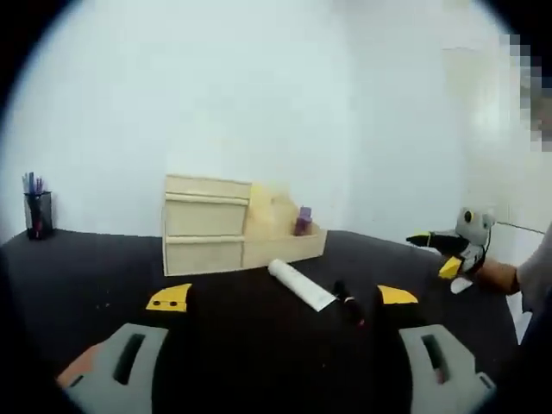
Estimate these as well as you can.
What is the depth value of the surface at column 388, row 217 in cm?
About 64.3cm.
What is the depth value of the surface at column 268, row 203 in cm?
About 45.0cm.
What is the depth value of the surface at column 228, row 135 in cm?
About 45.1cm.
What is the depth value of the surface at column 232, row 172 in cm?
About 47.6cm.
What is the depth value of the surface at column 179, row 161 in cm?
About 38.6cm.
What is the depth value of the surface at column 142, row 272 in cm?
About 20.8cm.
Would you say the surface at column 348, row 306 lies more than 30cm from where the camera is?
nope
